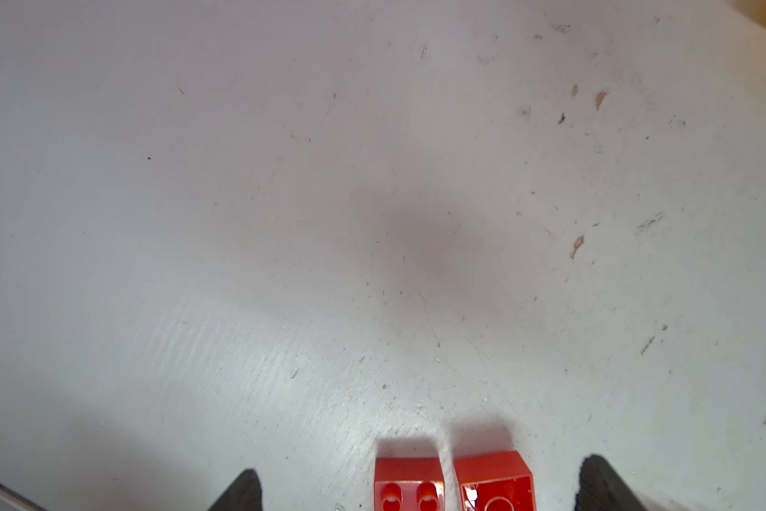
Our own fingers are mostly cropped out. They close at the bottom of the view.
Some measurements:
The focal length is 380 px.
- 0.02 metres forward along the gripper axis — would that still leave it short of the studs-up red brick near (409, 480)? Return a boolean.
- True
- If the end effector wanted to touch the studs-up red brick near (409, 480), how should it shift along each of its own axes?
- Right by 0.011 metres, down by 0.062 metres, forward by 0.050 metres.
